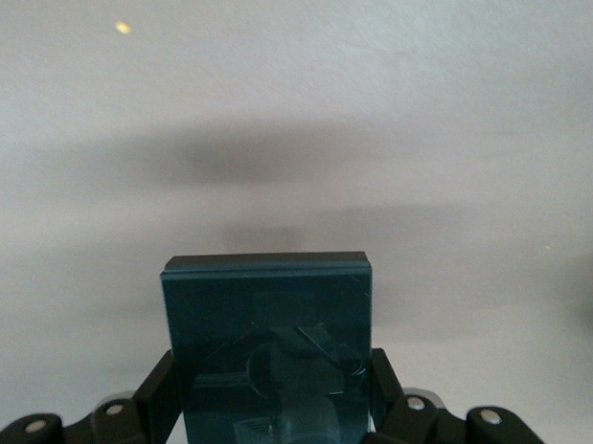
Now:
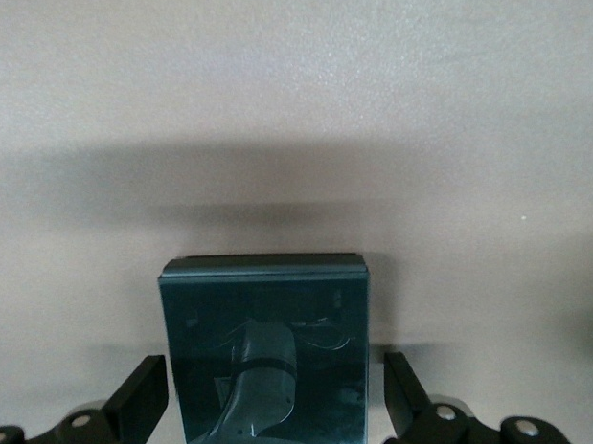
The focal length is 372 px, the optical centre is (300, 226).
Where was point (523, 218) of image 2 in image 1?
[547, 247]
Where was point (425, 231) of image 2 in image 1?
[483, 258]
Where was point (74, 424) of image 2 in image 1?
on the gripper
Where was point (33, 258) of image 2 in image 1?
hidden
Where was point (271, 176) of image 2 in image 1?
[383, 231]
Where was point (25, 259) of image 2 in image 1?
hidden
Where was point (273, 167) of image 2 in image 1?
[385, 226]
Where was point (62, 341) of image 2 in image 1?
hidden
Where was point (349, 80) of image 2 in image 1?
[434, 171]
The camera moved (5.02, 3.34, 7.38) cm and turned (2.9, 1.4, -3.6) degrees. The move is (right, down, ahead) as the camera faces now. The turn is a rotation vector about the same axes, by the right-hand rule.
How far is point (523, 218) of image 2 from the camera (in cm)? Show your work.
In image 1: (547, 247)
Lens distortion: small
Without the rotation = (547, 247) rotated by (-2.9, -1.4, 3.6) degrees = (533, 281)
Parallax in y = 281 - 218 = 63 px
Pixels from centre = 281 - 226 = 55 px
Depth = (focal length * move down - pixels from centre * move ahead) / parallax = (372 * 3.34 - 55 * 7.38) / 63 = (1242.48 - 405.9) / 63 = 836.58 / 63 = 13.3 cm
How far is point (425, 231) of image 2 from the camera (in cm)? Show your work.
In image 1: (483, 258)
Lens distortion: small
Without the rotation = (483, 258) rotated by (-2.9, -1.4, 3.6) degrees = (470, 288)
Parallax in y = 288 - 231 = 57 px
Pixels from centre = 288 - 226 = 62 px
Depth = (focal length * move down - pixels from centre * move ahead) / parallax = (372 * 3.34 - 62 * 7.38) / 57 = (1242.48 - 457.56) / 57 = 784.92 / 57 = 13.8 cm
